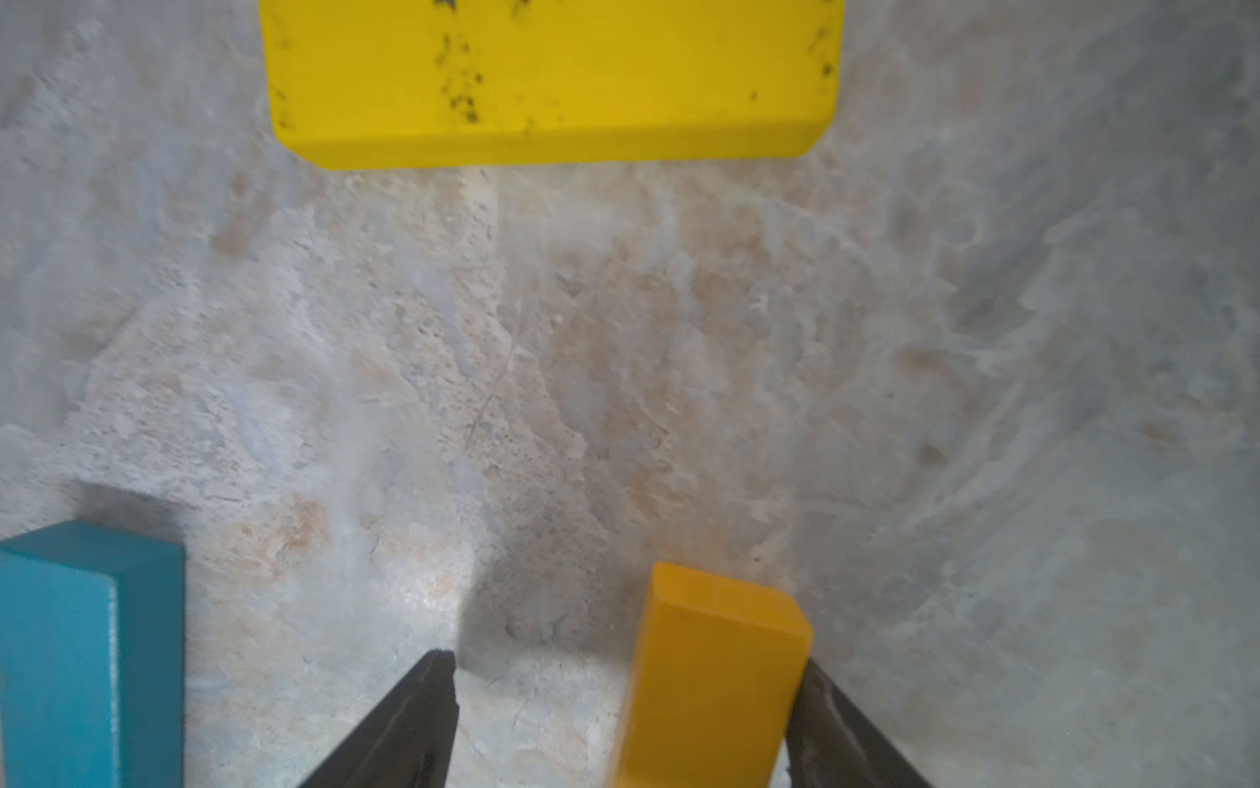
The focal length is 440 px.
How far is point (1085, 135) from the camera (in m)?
0.077
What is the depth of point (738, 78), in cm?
6.8
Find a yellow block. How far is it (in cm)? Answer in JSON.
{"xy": [404, 83], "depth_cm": 7.3}
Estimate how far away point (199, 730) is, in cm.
11.2
